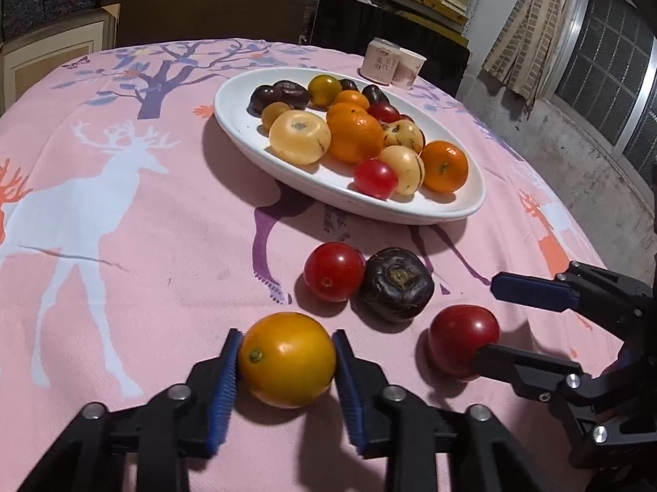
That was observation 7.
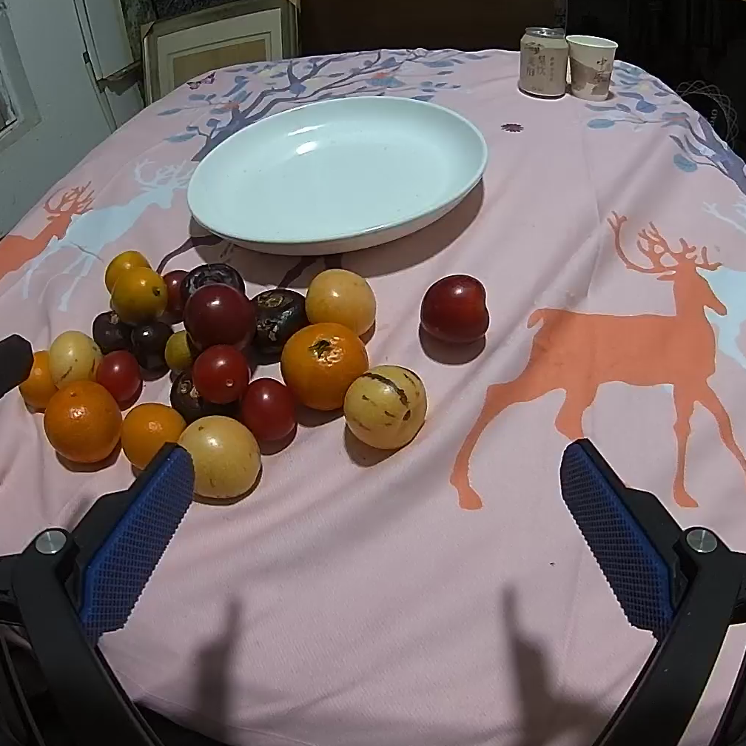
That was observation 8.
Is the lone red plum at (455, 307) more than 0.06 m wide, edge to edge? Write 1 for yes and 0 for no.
0
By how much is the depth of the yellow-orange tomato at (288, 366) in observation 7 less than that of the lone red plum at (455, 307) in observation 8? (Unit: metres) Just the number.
0.146
